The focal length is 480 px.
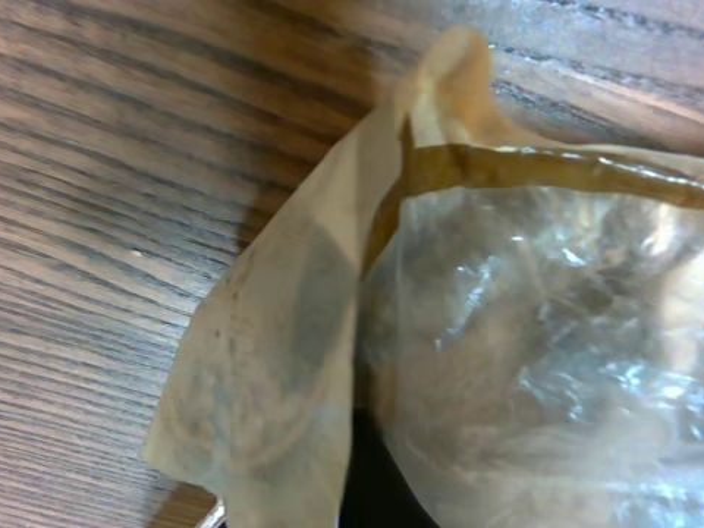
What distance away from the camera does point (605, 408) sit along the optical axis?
10.7 centimetres

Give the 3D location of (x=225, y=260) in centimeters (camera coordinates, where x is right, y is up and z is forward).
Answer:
(-2.4, 0.1, 9.0)

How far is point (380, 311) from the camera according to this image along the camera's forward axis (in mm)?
94

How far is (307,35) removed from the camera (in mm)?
73

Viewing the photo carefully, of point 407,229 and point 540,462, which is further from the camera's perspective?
point 540,462

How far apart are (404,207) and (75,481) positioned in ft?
0.358

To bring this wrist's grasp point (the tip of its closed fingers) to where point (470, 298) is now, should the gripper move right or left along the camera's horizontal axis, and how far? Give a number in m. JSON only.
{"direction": "right", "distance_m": 0.029}

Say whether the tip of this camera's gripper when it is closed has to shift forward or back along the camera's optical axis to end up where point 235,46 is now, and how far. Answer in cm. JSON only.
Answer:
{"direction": "back", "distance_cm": 2.2}

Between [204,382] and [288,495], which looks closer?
[288,495]

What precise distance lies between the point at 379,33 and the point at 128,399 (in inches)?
3.61

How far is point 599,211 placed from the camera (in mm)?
85

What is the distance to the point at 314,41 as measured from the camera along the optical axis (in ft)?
0.240

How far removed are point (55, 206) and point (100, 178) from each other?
1.1 cm

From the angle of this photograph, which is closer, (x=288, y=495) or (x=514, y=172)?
(x=288, y=495)

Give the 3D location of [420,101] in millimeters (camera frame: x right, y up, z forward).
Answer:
(11, 26, 77)

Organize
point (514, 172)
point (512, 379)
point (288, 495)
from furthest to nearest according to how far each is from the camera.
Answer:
point (512, 379), point (514, 172), point (288, 495)

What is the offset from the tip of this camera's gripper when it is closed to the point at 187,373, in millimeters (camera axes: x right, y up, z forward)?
(-29, 11, 5)

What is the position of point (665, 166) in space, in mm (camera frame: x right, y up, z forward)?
(52, 16, 82)

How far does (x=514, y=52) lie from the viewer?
74 mm

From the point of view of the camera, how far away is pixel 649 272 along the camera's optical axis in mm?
91

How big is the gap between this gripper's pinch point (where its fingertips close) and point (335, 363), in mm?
15

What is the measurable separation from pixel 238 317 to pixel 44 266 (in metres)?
0.039

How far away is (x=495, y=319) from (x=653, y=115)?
0.044 m

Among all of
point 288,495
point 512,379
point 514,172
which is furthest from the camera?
point 512,379

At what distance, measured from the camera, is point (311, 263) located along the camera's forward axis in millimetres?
89

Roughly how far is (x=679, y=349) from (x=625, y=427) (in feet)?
0.072

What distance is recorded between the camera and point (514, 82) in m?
0.076
